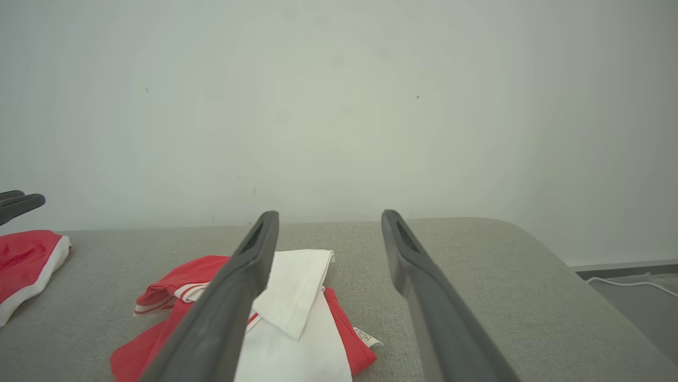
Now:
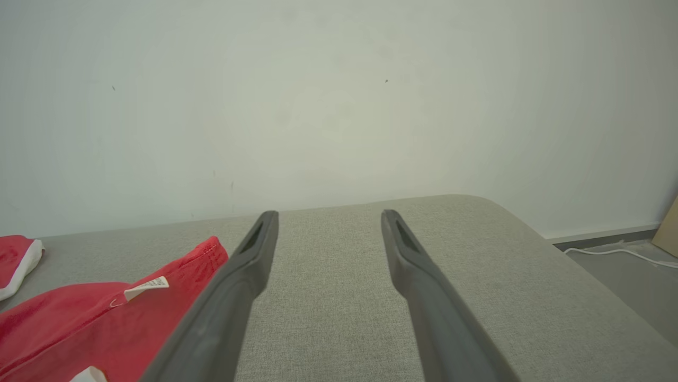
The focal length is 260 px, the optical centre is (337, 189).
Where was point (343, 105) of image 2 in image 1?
[371, 119]
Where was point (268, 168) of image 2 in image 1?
[290, 177]
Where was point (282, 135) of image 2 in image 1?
[307, 145]
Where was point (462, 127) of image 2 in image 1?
[490, 148]
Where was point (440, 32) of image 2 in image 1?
[476, 51]
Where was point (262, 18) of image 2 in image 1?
[297, 30]
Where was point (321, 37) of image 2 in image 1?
[354, 51]
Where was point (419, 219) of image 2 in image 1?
[445, 243]
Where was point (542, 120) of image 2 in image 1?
[574, 145]
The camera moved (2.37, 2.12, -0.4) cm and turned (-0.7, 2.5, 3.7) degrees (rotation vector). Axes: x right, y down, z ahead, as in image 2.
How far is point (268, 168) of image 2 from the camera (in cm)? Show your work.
In image 1: (290, 177)
Lens distortion: small
Without the rotation = (290, 177) rotated by (0.7, -2.5, -3.7) degrees = (277, 177)
Shift in x = 277 − 268 = 9 px, too small to triangulate
Depth ≈ 60.1 cm
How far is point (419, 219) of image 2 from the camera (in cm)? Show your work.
In image 1: (445, 243)
Lens distortion: small
Without the rotation = (445, 243) rotated by (0.7, -2.5, -3.7) degrees = (435, 232)
Shift in x = 435 − 419 = 16 px
Pixels from centre = 435 − 337 = 98 px
Depth = (focal length × move right − pixels from centre × move ahead) ÷ shift = (260 × 2.37 − 98 × (-0.4)) ÷ 16 = (616.2 − (-39.2)) ÷ 16 = 655.4 ÷ 16 = 41.0 cm
